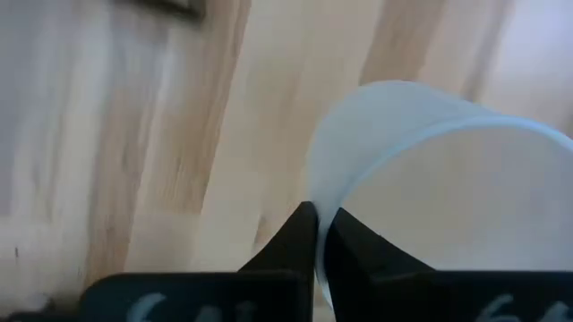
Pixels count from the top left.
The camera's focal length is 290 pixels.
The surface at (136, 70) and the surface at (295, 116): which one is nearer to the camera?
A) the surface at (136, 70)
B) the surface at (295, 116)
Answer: A) the surface at (136, 70)
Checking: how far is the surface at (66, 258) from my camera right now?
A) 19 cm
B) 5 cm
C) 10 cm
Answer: A) 19 cm
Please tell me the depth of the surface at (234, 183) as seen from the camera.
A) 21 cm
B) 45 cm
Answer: A) 21 cm
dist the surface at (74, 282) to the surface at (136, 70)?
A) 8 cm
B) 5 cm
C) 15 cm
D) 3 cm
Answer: C) 15 cm
